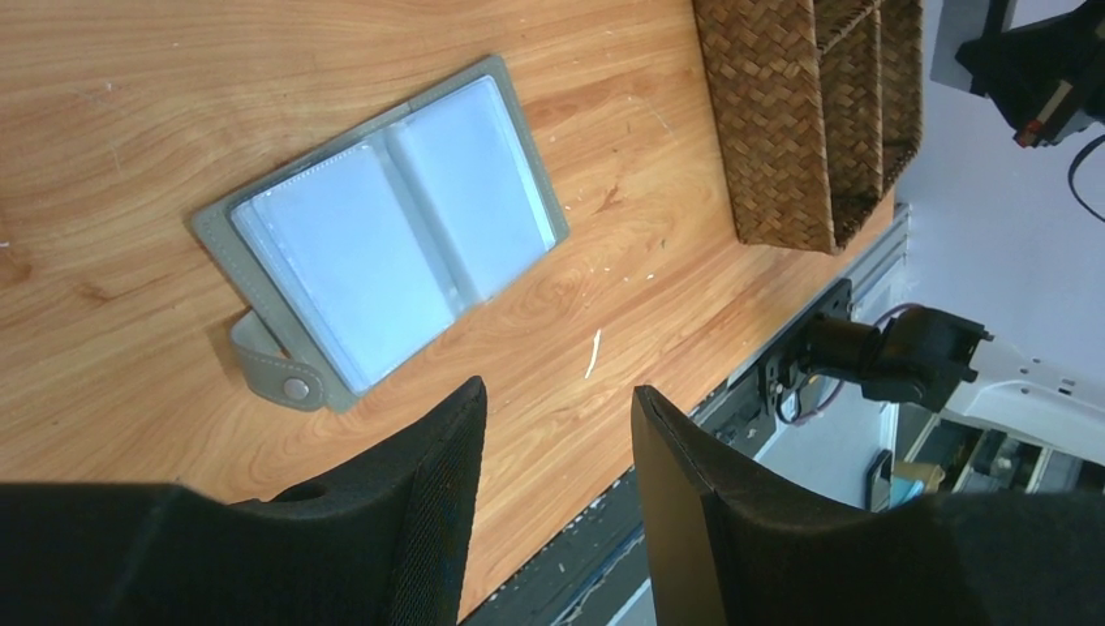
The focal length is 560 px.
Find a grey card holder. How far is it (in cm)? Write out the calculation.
Location: (447, 224)
Opposite edges: (229, 333), (542, 167)
Size in pixels = sqrt((542 - 229)**2 + (333 - 167)**2) = 354 px
Actual size ~ 17.2 cm
Depth = focal length * actual size / size in pixels = 560 * 17.2 / 354 = 27.2 cm
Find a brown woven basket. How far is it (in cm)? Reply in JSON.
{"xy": [811, 61], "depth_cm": 33.9}
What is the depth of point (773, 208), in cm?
42.3
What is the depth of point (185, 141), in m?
0.20
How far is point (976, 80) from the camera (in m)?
0.39
